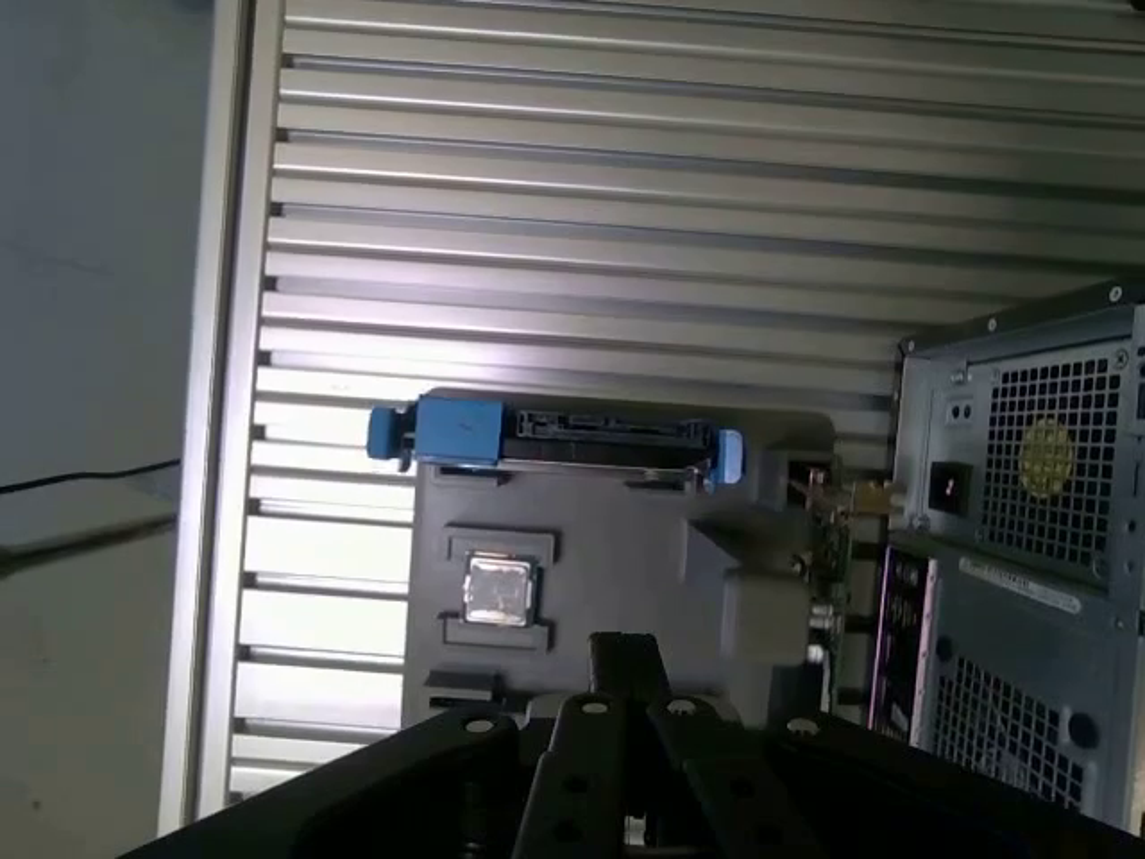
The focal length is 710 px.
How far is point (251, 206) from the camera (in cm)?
37.4
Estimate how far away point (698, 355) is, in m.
0.374
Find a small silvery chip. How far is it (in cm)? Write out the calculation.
Pixel: (498, 582)
Opposite edges: (464, 587), (531, 593)
Size in the image = √((531 - 464)² + (593 - 587)²) = 67 px
Physical size ≈ 3.4 cm
Distance = focal length × physical size / size in the image = 710 × 3.4 / 67 = 36.0 cm
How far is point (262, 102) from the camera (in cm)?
37.3
